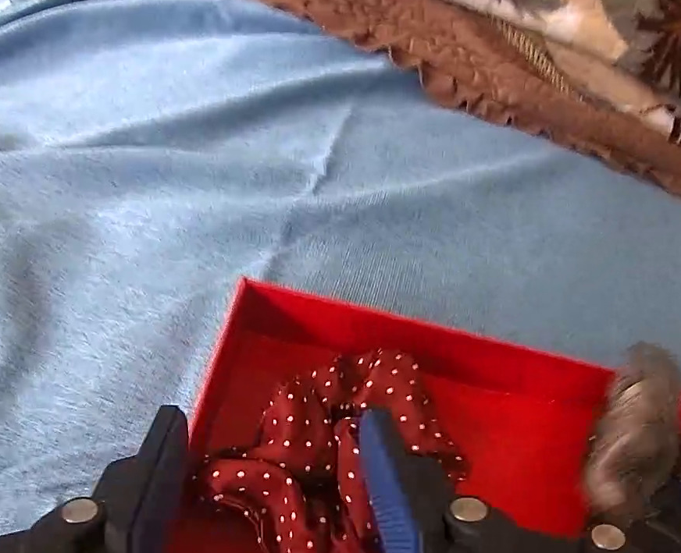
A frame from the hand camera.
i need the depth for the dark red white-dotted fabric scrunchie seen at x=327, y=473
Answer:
About 14.3cm
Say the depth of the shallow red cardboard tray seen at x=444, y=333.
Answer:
About 18.6cm
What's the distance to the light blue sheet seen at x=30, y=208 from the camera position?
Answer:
About 21.5cm
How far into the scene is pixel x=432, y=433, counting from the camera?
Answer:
About 16.1cm
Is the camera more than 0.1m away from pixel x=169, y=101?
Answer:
Yes
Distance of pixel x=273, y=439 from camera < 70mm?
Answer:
No
